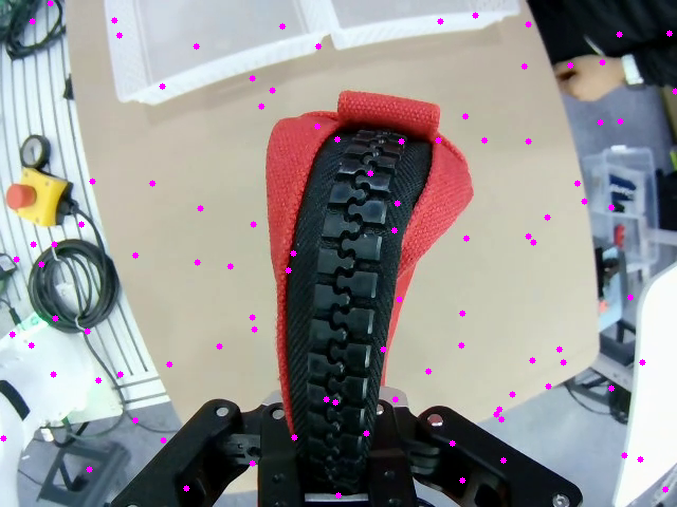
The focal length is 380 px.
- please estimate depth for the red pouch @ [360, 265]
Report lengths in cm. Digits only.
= 7.2
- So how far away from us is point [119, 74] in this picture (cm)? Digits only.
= 29.6
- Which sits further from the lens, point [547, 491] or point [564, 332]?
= point [564, 332]
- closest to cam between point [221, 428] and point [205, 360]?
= point [221, 428]
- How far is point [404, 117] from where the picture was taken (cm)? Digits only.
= 9.2
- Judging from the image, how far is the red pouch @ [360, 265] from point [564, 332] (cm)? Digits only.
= 52.1
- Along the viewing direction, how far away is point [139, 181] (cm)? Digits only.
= 38.4
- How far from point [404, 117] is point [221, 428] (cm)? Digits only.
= 9.6
